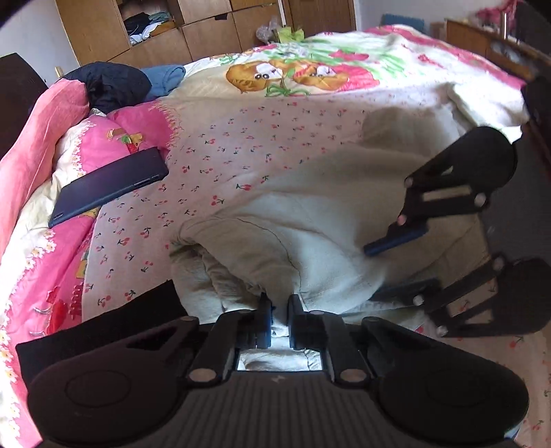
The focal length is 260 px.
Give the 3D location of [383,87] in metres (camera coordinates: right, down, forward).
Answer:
(0.239, -0.343, 0.470)

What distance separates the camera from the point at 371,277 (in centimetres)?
16.4

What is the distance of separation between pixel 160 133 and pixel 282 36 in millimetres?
1726

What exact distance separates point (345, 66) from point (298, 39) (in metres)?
1.535

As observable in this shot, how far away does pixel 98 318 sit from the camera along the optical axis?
145 millimetres

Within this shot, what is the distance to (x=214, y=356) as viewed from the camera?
0.223 ft

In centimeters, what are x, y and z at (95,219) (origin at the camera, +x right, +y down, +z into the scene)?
(-28.3, -3.0, 32.5)

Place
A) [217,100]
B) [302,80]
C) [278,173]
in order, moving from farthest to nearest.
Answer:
[302,80]
[217,100]
[278,173]

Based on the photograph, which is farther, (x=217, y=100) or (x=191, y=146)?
(x=217, y=100)

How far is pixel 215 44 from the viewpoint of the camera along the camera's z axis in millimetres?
1576

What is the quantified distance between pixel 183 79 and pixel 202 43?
136.0 centimetres

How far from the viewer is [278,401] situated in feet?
0.168

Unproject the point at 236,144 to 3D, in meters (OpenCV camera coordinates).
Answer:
(-0.063, -0.142, 0.367)

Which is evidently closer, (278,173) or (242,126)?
(278,173)

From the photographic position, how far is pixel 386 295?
0.163 metres

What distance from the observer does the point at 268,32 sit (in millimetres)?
1515

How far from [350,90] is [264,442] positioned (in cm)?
59.3

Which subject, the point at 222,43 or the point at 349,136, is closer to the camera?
the point at 349,136

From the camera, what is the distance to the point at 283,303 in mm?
134

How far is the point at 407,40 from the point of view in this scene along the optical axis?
729mm

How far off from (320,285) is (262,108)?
1.222ft

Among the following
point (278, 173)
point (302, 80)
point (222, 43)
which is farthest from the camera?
point (222, 43)

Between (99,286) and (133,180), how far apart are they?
224 mm
